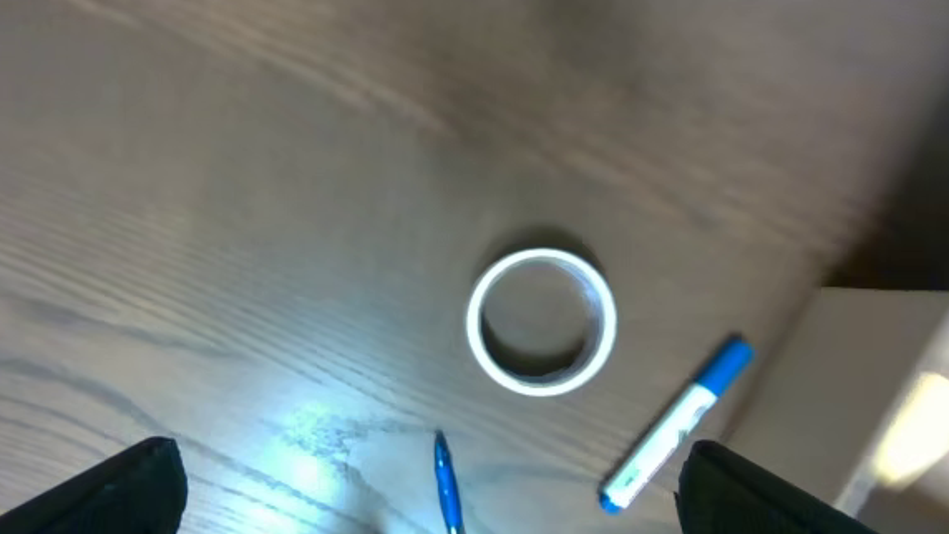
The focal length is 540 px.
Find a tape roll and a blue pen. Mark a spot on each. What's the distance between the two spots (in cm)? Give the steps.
Tape roll: pixel (546, 385), depth ≈ 33.8 cm
Blue pen: pixel (676, 425), depth ≈ 34.6 cm
Difference across the image ≈ 9.0 cm
Depth difference = 34.6 − 33.8 = 0.8 cm
Distance = √(difference across the image² + depth difference²) = √(9.0² + 0.8²) = 9.0 cm
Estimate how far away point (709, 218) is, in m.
0.36
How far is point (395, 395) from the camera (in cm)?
35.5
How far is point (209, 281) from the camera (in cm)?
35.2
